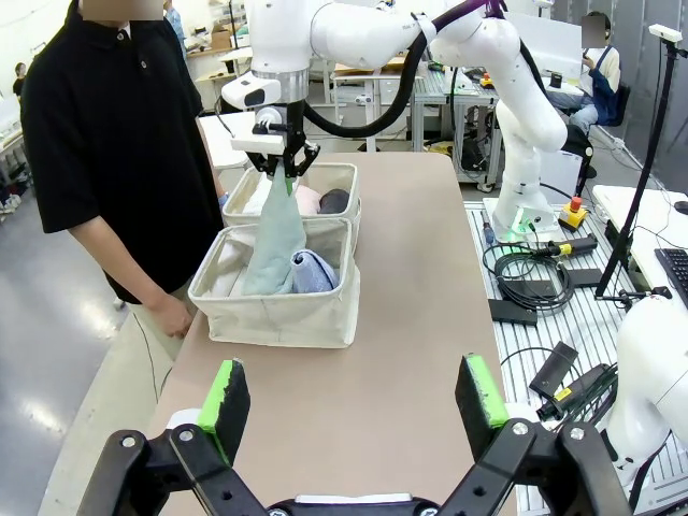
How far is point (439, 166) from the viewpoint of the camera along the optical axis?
1.171m

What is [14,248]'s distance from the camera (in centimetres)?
270.5

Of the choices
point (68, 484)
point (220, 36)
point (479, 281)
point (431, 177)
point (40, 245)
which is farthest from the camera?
point (220, 36)

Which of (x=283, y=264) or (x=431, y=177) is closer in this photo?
(x=283, y=264)

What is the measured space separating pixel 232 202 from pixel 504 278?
712 millimetres

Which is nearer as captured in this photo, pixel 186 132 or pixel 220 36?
pixel 186 132

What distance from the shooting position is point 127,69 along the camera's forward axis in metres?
0.594

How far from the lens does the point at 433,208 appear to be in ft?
3.266

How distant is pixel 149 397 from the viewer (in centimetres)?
159.3

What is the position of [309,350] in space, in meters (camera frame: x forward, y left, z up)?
(0.686, 0.061, -0.159)

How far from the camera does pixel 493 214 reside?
1.148m

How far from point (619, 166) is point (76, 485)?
4704 millimetres

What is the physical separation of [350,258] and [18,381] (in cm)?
224.1

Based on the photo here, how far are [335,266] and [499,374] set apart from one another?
1.334 ft

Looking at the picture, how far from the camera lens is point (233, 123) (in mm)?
1681

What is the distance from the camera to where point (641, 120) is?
2.877 metres

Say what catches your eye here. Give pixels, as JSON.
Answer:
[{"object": "dark grey roll", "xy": [334, 200]}]

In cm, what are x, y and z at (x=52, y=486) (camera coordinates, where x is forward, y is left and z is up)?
(119.1, 132.2, -101.9)
